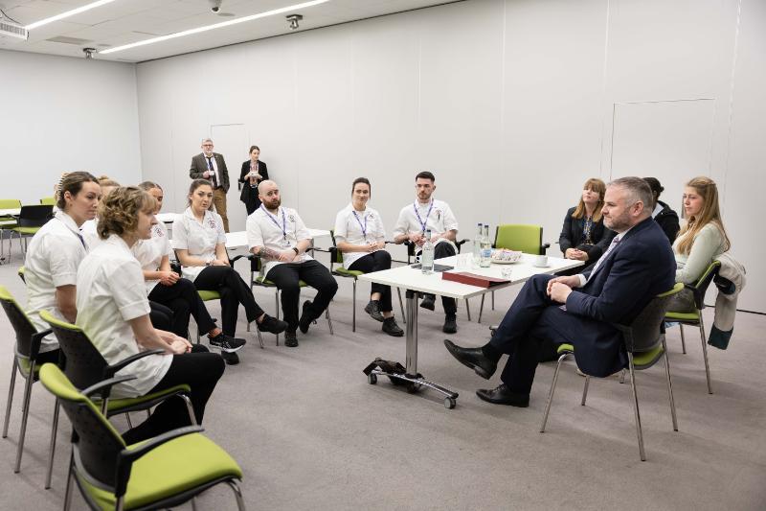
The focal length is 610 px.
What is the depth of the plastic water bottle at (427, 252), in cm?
402.3
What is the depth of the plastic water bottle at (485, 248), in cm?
426.6
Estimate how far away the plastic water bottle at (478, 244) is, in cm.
456.6
